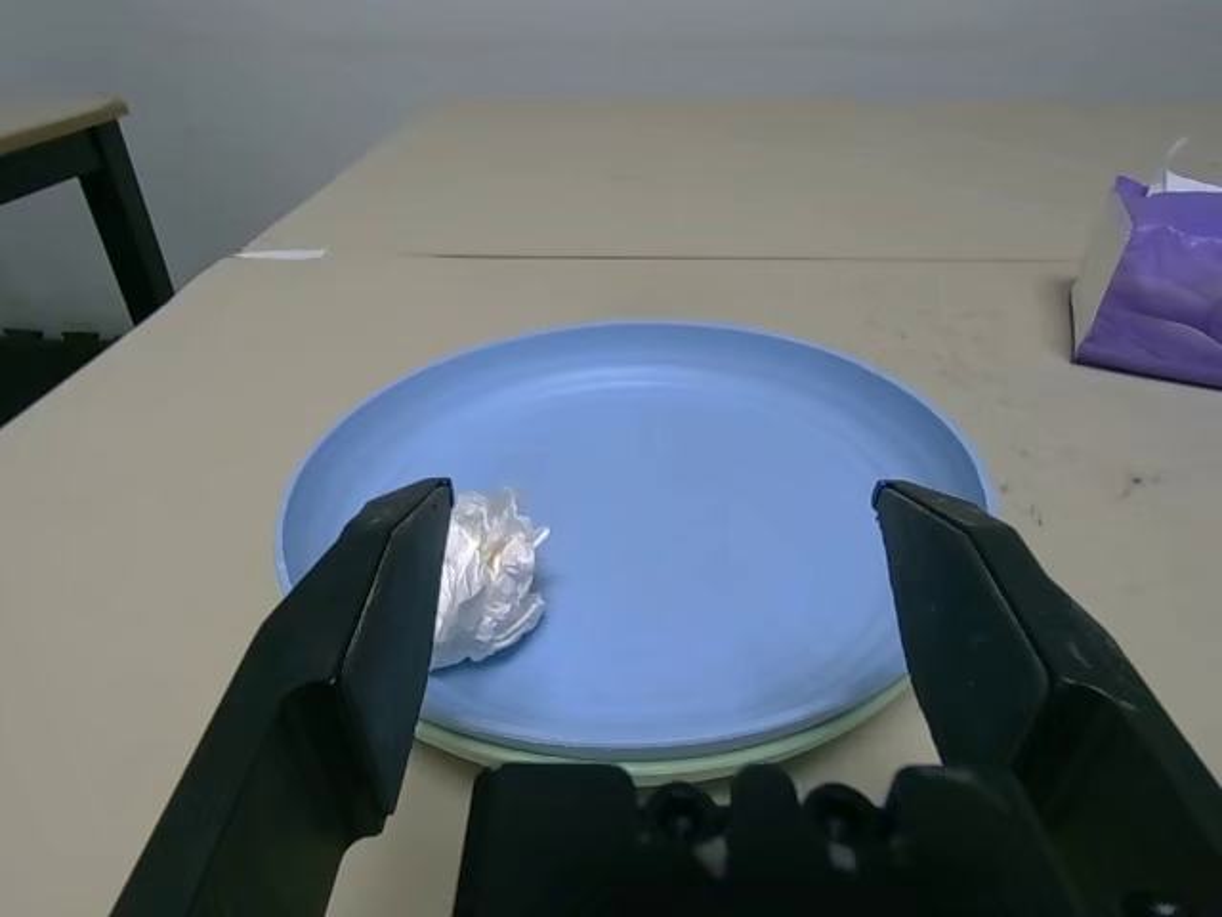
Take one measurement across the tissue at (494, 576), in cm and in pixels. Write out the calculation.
Real span ≈ 4.0 cm
Edge pixels: (484, 660), (505, 490)
Apparent span = √((505 − 484)² + (660 − 490)²) = 171 px
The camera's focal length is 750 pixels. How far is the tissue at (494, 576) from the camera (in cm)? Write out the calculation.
Distance from the camera = focal length × real span ÷ apparent span = 750 × 4.0 ÷ 171 = 17.5 cm
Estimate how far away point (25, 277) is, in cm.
151.1
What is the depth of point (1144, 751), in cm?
6.9
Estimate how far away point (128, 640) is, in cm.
19.7
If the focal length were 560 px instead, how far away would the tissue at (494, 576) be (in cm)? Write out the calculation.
Distance from the camera = focal length × real span ÷ apparent span = 560 × 4.0 ÷ 171 = 13.1 cm
